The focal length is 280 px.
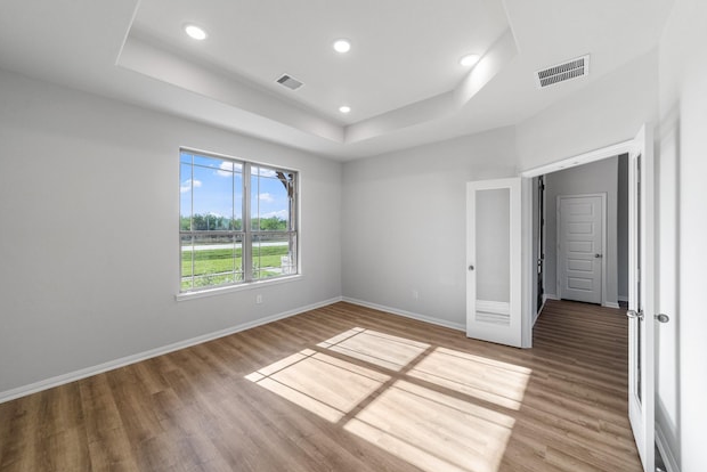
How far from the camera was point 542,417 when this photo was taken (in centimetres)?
217

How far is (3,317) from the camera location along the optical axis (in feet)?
7.67

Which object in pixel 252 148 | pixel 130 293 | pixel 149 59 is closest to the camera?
pixel 149 59

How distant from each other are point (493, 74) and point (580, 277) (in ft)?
16.6

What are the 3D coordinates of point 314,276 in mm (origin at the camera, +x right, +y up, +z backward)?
(-717, -735, -5124)

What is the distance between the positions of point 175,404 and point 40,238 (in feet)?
6.27

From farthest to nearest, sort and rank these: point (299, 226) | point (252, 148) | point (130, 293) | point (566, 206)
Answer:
point (566, 206), point (299, 226), point (252, 148), point (130, 293)

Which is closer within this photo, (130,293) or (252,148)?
(130,293)

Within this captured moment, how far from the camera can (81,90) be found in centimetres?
269

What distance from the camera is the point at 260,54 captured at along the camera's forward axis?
2.54m

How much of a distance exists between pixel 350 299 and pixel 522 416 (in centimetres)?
363

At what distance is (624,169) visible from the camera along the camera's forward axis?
568 centimetres

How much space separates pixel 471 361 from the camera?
3092 mm

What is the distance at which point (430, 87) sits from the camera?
317 centimetres

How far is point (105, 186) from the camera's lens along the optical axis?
9.35ft

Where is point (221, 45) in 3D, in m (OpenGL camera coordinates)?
(-1.14, 1.64, -2.41)

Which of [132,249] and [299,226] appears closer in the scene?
[132,249]

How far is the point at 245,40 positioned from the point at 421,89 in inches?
74.6

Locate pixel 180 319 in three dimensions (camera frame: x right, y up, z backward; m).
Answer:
(-2.10, -1.02, -3.42)

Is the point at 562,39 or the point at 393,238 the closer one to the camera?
the point at 562,39

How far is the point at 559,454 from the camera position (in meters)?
1.82

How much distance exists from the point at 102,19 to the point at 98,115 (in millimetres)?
1371

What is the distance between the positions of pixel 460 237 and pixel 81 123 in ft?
14.9
